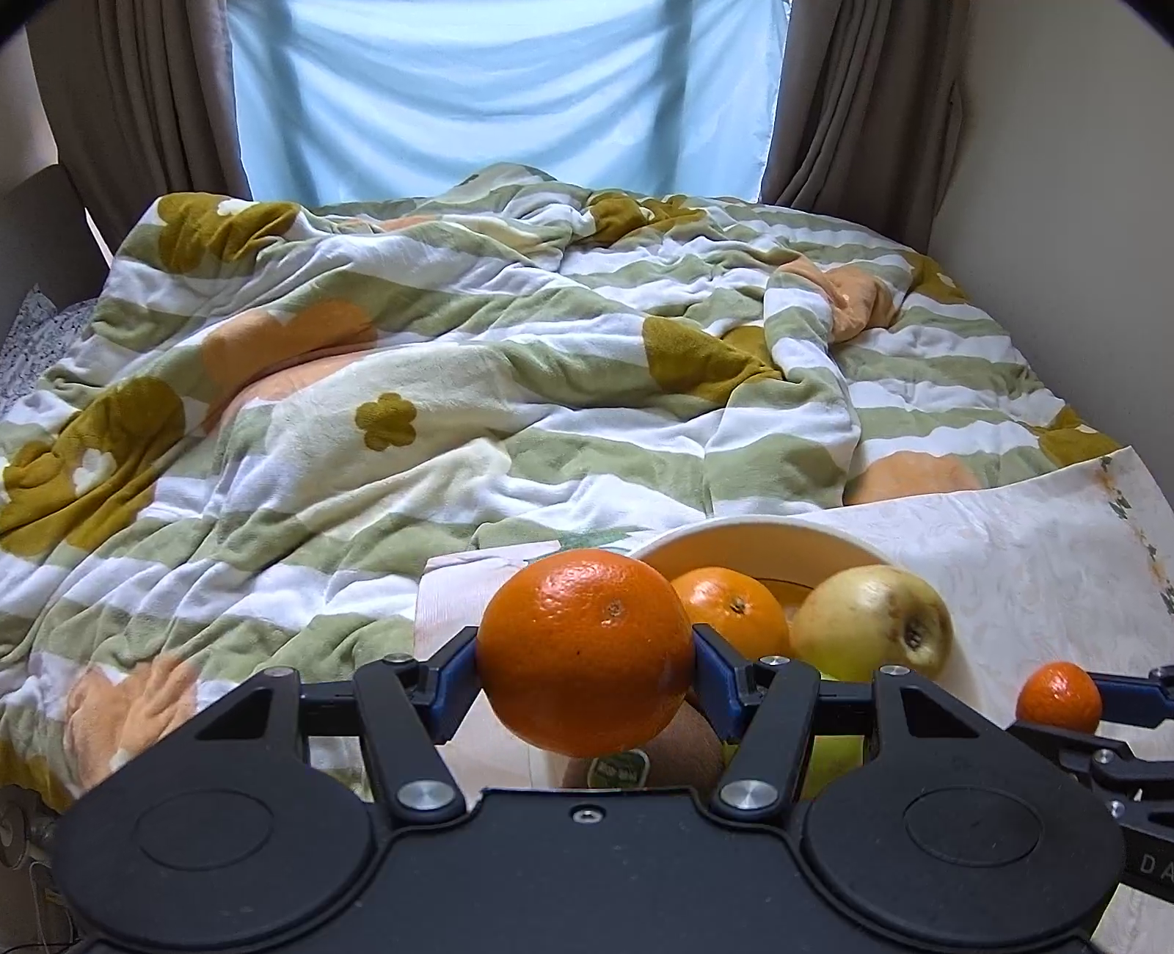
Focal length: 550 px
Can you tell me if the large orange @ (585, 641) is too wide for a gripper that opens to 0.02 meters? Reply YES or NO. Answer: YES
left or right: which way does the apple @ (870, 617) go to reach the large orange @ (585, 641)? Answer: left
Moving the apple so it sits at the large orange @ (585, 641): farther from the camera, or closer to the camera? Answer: closer
